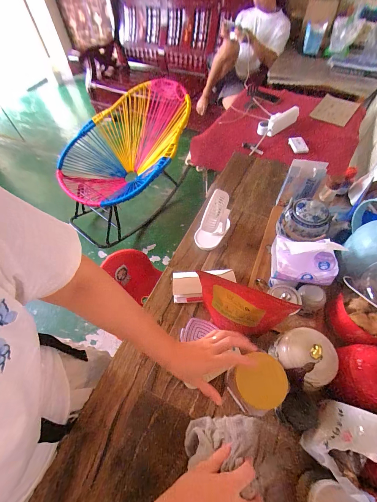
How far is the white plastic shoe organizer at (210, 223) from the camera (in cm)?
69.8
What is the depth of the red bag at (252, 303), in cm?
47.8
